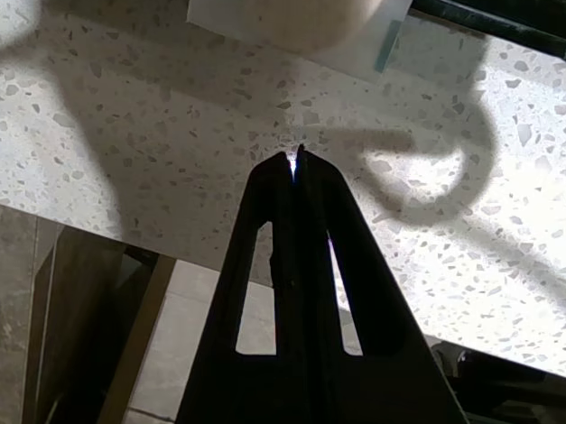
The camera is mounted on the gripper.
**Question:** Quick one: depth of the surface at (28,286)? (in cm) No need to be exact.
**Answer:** 63 cm

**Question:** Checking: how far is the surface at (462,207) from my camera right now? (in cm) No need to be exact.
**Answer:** 19 cm

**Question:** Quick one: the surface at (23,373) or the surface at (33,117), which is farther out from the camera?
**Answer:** the surface at (23,373)

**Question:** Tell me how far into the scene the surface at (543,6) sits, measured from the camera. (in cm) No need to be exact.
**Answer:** 13 cm

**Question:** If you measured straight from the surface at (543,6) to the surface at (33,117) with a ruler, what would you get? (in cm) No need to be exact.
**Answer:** 15 cm

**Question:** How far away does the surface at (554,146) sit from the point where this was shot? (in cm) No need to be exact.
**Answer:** 18 cm

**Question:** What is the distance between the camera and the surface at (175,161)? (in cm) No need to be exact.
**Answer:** 19 cm

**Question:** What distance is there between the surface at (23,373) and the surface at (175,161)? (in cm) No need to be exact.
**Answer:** 67 cm

